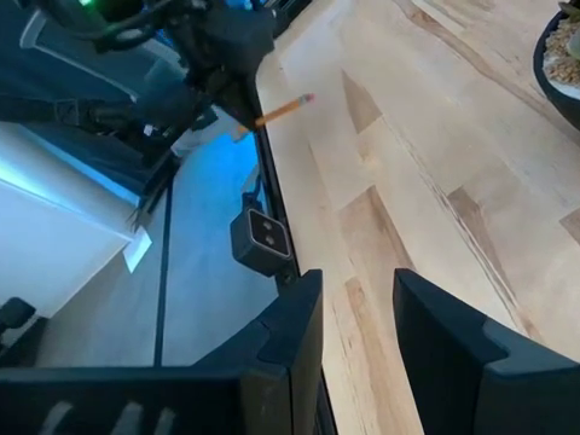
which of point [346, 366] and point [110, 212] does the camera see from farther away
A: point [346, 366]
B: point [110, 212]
B
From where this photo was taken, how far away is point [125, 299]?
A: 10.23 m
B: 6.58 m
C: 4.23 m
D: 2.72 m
D
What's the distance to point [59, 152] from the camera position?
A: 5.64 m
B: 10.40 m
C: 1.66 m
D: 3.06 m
D
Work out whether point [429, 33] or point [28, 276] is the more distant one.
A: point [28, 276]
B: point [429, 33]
A
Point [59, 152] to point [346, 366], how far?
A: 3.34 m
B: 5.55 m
A
